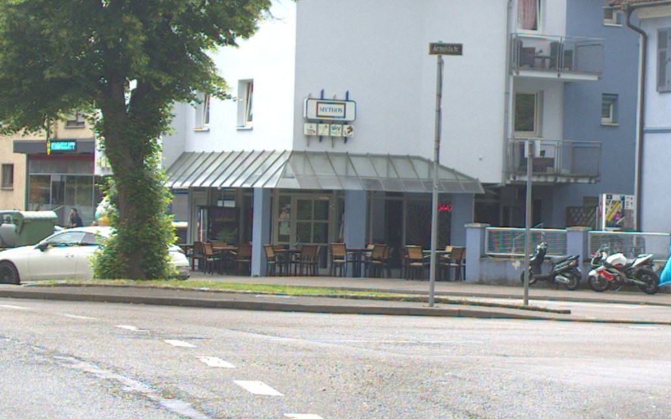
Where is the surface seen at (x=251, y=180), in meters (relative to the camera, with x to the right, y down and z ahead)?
(-2.27, -0.76, 59.63)

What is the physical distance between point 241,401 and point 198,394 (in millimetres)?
711

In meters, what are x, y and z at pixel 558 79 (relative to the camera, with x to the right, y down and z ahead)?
(6.17, -3.59, 61.38)

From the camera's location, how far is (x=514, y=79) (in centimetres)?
6085

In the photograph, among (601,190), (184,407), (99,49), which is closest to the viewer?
(184,407)

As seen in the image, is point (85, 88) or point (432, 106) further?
point (432, 106)

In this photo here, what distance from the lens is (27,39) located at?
39.5 m

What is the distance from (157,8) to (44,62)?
7.61 ft

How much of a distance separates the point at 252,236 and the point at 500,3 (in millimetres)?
10632

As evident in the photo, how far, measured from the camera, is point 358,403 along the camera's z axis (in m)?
17.4

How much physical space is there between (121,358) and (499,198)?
43148 millimetres

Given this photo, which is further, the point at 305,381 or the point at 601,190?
the point at 601,190

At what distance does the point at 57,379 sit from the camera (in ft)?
61.7

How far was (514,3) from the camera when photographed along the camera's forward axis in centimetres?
6085

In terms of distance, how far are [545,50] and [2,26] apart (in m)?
24.6

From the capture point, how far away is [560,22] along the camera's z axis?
2483 inches

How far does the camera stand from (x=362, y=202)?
6379 cm

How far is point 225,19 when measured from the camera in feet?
135

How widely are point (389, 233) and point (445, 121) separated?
12.2 feet

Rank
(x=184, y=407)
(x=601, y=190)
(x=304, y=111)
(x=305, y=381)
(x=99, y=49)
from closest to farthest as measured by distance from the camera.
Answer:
(x=184, y=407) < (x=305, y=381) < (x=99, y=49) < (x=304, y=111) < (x=601, y=190)

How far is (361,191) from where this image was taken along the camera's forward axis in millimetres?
63341

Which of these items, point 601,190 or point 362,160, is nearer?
point 362,160

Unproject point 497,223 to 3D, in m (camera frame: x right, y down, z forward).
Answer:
(3.99, 0.35, 54.71)
